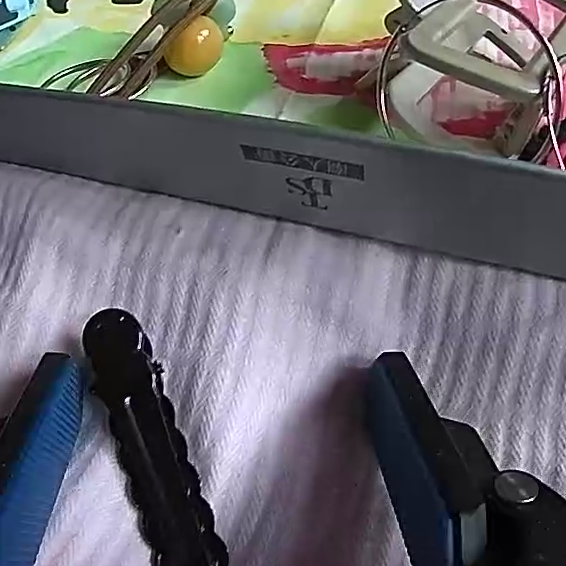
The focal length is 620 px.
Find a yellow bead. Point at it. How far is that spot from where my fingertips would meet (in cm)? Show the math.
Where the fingertips would meet: pixel (222, 380), depth ~ 12.9 cm
Yellow bead: pixel (193, 51), depth ~ 17.0 cm
Ahead = object depth - fingertip depth = 17.0 - 12.9 = 4.1 cm
Right of the fingertips ~ -0.8 cm
Down from the fingertips ~ -8.1 cm
Total distance = sqrt(ahead**2 + right**2 + down**2) = sqrt(4.1**2 + (-0.8)**2 + (-8.1)**2) = 9.1 cm
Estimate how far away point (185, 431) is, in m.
0.107
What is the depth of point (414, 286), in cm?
12.0
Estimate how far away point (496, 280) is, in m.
0.117
